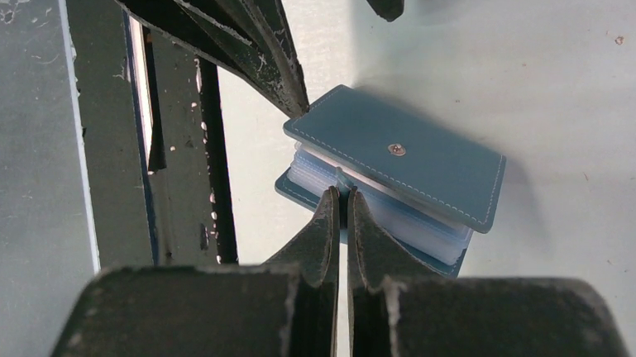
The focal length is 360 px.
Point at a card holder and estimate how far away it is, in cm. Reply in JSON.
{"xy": [426, 175], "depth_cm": 16.3}
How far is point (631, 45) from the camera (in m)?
0.18
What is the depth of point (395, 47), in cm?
22.0
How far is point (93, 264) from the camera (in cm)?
29.9
